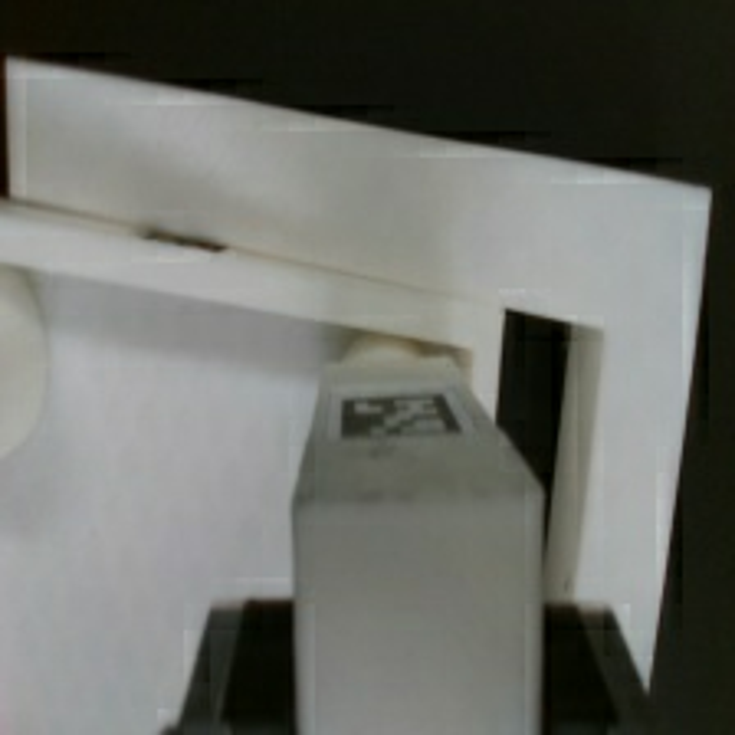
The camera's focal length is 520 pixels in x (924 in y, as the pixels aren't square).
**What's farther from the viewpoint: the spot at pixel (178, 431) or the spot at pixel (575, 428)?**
spot at pixel (178, 431)

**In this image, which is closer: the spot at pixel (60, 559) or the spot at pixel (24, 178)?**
spot at pixel (24, 178)

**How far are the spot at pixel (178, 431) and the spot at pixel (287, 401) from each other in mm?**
34

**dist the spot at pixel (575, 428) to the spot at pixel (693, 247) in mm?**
36

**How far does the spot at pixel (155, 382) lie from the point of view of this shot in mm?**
156

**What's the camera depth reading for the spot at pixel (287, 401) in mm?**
153

